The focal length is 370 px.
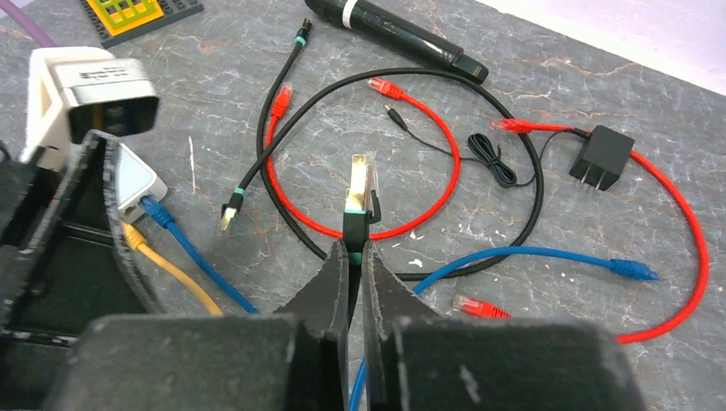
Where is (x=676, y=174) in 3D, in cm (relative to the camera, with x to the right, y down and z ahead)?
(29.7, -3.1, 34.4)

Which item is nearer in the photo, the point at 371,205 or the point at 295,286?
the point at 371,205

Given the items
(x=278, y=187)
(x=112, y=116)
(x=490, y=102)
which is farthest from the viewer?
(x=490, y=102)

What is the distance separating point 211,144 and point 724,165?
0.49 m

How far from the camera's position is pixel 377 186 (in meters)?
0.34

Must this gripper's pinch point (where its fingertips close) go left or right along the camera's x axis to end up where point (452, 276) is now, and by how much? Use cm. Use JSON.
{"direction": "right", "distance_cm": 7.4}

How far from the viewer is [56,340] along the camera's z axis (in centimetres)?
12.6

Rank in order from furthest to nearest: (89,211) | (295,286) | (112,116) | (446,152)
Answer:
(446,152) > (295,286) > (112,116) > (89,211)

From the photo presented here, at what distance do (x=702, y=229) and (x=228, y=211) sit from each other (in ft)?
1.33

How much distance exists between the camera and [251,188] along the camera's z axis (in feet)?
1.11

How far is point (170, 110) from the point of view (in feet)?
1.27

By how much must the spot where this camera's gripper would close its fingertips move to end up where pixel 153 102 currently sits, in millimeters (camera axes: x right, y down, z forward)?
(-110, -73, 47)

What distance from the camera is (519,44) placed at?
43.4cm

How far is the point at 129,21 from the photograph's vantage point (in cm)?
43.2

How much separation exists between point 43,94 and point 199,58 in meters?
0.30

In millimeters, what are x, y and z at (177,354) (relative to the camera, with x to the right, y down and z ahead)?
(-16, 13, 32)

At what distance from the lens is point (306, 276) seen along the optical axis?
29.9 centimetres

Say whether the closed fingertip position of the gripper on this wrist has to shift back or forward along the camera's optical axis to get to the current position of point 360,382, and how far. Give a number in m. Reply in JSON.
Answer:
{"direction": "back", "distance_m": 0.034}

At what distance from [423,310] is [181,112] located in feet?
1.27

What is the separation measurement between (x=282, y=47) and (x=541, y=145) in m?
0.31

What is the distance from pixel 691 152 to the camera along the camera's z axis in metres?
0.36

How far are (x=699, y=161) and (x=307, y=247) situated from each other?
379mm

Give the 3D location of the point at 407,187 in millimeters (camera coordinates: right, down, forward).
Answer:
(43, -17, 339)

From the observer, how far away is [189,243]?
0.30 meters

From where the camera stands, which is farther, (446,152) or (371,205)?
(446,152)

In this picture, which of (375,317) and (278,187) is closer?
(375,317)

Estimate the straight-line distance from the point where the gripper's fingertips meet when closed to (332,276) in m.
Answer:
0.05
